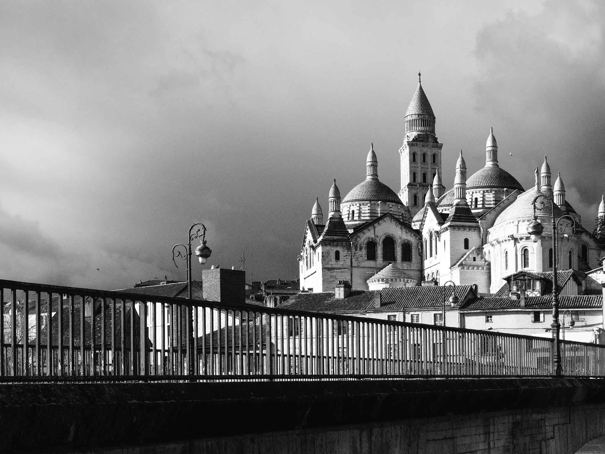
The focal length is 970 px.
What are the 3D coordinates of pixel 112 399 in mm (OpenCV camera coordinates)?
(-1496, 1361, 7691)

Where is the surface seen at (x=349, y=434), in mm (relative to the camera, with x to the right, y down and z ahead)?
(517, 2265, 10633)

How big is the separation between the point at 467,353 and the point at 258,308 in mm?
6644

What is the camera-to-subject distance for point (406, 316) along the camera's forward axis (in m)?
72.6

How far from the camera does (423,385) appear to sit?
12281 millimetres

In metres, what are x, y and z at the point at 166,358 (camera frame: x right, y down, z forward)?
(-1.42, 1.38, 10.22)

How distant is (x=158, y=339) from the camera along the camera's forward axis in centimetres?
1566

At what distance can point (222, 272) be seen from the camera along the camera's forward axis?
1509cm

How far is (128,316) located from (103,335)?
30.9ft

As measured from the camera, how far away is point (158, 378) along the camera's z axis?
28.4ft

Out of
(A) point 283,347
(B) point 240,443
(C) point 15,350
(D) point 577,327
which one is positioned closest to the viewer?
(C) point 15,350

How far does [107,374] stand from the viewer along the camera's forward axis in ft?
27.9

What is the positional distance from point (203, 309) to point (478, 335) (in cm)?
794

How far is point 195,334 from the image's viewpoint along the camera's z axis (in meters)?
9.71

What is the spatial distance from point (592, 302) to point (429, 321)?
38.3 ft

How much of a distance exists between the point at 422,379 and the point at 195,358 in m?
4.11

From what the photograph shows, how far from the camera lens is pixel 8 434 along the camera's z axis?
693 cm

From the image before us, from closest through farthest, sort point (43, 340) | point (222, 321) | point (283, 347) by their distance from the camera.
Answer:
point (283, 347)
point (43, 340)
point (222, 321)

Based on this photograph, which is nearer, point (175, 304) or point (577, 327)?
point (175, 304)

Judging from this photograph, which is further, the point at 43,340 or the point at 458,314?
the point at 458,314

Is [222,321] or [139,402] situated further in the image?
[222,321]

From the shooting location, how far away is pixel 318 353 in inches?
454

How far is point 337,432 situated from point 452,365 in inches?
209
